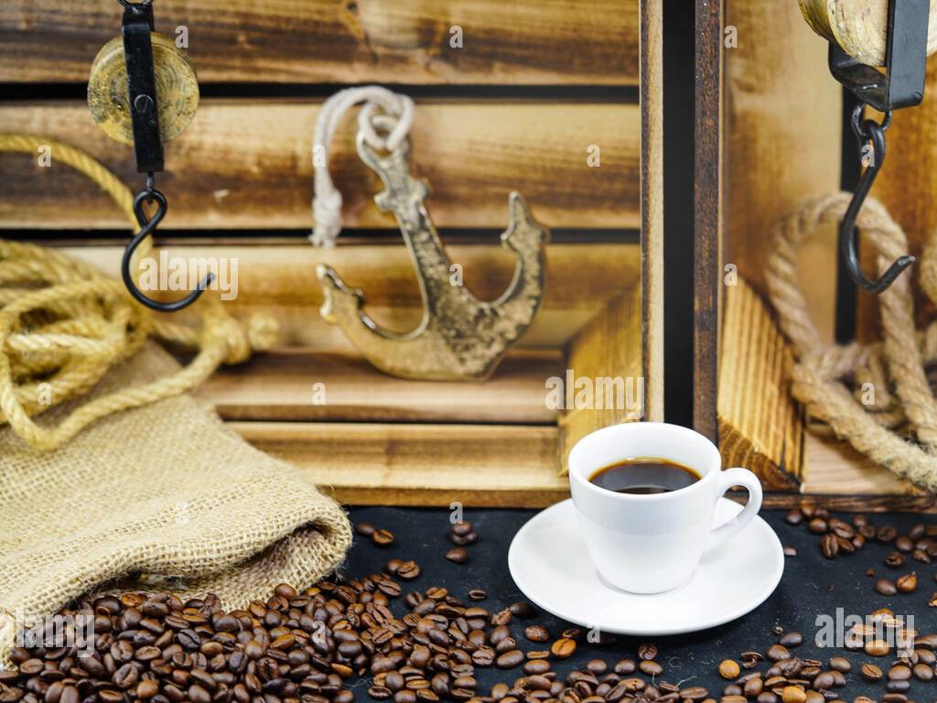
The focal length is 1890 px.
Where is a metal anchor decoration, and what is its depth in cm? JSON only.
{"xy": [444, 301], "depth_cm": 97.6}
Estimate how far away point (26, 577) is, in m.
0.84
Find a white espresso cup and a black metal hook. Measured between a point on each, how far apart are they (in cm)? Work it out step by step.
White espresso cup: at (654, 518), depth: about 82.3 cm
Black metal hook: at (857, 204), depth: about 85.8 cm
Gap across the image: about 16.9 cm
Depth gap = 85.8 - 82.3 = 3.5 cm
Straight-line distance = sqrt(gap across the image^2 + depth gap^2) = sqrt(16.9^2 + 3.5^2) = 17.3 cm
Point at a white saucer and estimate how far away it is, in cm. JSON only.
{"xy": [631, 613], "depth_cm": 83.8}
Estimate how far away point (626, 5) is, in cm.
94.1
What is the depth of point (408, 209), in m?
0.97
